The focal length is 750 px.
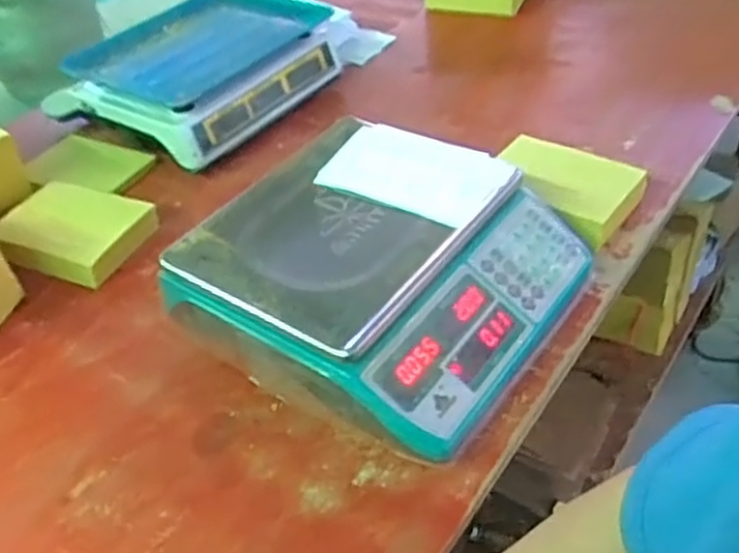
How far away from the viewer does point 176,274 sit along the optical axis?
0.680 meters

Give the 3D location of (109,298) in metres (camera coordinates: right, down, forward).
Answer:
(-0.281, 0.024, 0.806)

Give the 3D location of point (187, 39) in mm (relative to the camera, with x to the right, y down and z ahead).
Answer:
(-254, -331, 1038)

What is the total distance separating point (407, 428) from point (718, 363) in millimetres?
1503

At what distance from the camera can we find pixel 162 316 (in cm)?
75.6

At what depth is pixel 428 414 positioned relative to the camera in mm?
606

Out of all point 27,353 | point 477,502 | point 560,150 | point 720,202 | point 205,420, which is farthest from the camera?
point 720,202

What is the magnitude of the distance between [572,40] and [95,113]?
0.774 metres

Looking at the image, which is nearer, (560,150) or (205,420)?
(205,420)

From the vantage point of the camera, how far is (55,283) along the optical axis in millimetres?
826

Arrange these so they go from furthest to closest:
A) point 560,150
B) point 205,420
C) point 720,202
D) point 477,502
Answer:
point 720,202 > point 560,150 > point 205,420 > point 477,502

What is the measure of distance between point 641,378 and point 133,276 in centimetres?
91.1

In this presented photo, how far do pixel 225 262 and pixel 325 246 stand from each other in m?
0.092

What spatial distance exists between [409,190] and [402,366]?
0.942ft

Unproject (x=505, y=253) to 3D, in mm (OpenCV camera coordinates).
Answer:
(131, -22, 716)

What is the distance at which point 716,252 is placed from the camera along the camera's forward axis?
1.470 meters

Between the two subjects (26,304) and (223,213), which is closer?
(223,213)

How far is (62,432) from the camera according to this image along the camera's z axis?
2.212 ft

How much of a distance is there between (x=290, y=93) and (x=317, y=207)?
36.1cm

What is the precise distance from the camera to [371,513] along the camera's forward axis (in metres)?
0.596

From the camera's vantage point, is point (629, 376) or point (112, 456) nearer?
point (112, 456)

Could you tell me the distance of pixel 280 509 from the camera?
1.985 feet

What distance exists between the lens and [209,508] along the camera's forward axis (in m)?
0.608
